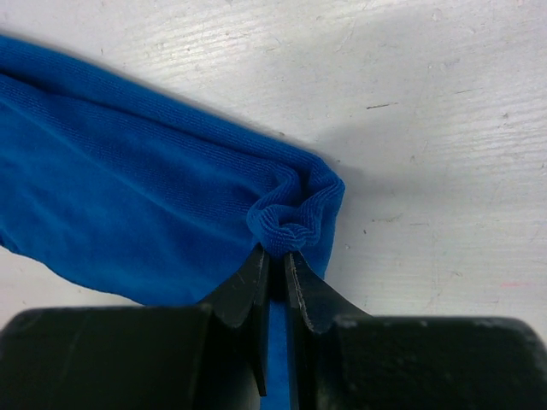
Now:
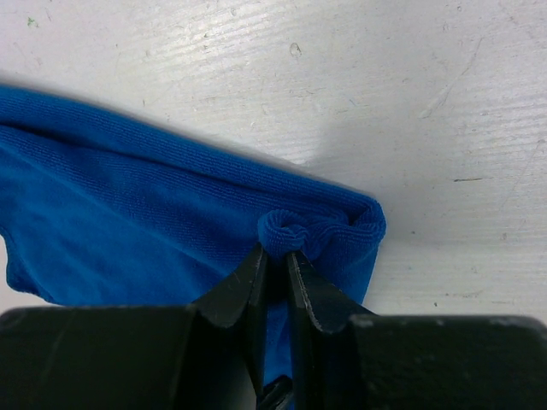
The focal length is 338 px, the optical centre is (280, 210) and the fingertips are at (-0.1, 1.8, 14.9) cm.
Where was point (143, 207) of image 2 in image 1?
[113, 151]
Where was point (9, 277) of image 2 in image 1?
out of view
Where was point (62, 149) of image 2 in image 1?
[39, 93]
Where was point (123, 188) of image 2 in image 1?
[95, 133]
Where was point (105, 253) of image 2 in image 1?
[74, 201]
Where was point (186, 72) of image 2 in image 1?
[138, 20]
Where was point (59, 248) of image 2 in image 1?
[28, 195]
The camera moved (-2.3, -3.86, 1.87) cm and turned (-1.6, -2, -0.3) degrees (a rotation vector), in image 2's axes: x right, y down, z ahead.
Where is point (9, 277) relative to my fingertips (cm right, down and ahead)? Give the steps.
Match in image 1: out of view, so can't triangulate
Depth ≈ 23.2 cm
Right of the camera ≈ -18.9 cm
Down from the camera ≈ 4.7 cm
Offset = (right, down, depth) - fingertips = (-18.9, 4.7, 23.2) - (-0.1, 1.8, 14.9) = (-18.8, 2.9, 8.3) cm
Between the fingers? no
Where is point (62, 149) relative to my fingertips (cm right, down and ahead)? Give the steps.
Match in image 1: (39, 93)
Lens distortion: small
Corrected for the turn = (39, 93) rotated by (1.6, 2, 0.3) degrees = (55, 84)
Parallax in y = 84 - 149 = -65 px
Pixels from centre = 84 - 210 = -126 px
Depth = (focal length * move down - pixels from centre * move ahead) / parallax = (338 * (-3.86) - (-126) * 1.87) / (-65) = (-1304.68 - (-235.62)) / (-65) = -1069.06 / (-65) = 16.4 cm
Right of the camera ≈ -10.8 cm
Down from the camera ≈ -3.0 cm
Offset = (right, down, depth) - fingertips = (-10.8, -3.0, 16.4) - (-0.1, 1.8, 14.9) = (-10.7, -4.8, 1.5) cm
Between the fingers? no
